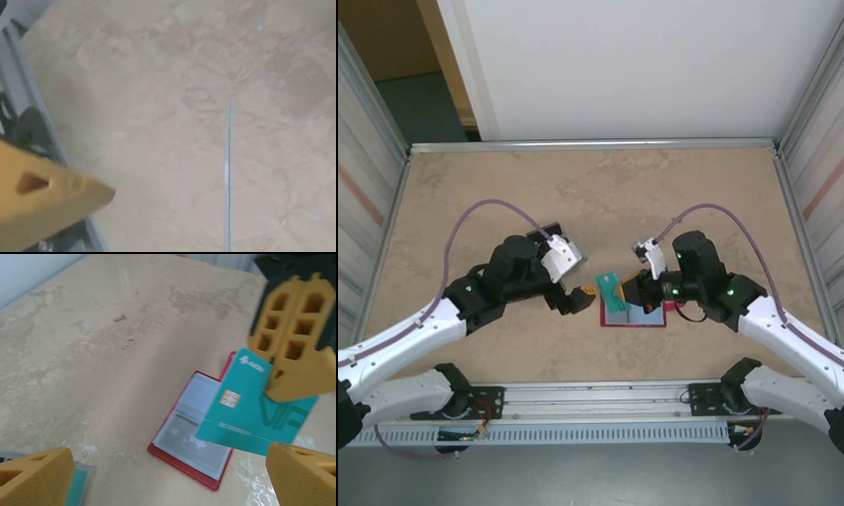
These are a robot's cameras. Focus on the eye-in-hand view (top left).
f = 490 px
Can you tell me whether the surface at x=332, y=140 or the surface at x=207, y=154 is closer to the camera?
surface at x=332, y=140
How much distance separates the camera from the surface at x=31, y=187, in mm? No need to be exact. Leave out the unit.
109
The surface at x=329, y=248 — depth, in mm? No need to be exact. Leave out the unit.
274
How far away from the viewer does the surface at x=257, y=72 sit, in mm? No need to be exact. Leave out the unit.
374
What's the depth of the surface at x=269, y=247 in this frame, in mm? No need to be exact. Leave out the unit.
300
